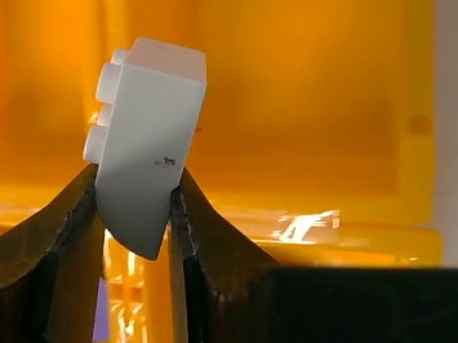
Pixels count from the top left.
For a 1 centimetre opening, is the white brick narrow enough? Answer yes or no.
no
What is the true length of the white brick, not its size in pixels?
Measured end to end, the white brick is approximately 5.3 centimetres.
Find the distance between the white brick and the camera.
Along the camera's viewing axis, the white brick is 12.7 centimetres out.
